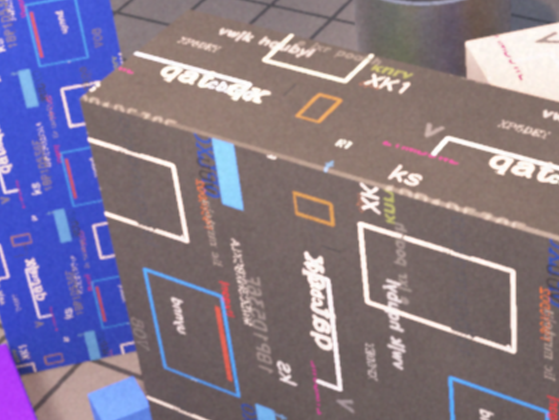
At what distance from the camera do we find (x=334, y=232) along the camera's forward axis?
1.356 feet

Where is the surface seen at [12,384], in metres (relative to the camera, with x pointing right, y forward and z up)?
(-0.112, 0.636, -0.074)

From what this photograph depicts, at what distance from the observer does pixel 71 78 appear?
585mm

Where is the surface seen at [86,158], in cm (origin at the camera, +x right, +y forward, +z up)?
(-7.8, 60.8, 2.1)

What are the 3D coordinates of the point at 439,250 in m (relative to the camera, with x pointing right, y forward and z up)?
(0.042, 0.394, -0.010)

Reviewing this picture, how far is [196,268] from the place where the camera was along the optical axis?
458 mm

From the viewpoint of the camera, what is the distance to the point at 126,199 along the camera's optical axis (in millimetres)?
458

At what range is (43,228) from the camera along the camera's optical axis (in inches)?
24.58

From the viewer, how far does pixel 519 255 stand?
0.379 metres

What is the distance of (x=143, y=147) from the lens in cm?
43.9

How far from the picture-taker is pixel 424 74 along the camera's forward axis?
43.2 cm

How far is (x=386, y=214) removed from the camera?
15.65 inches
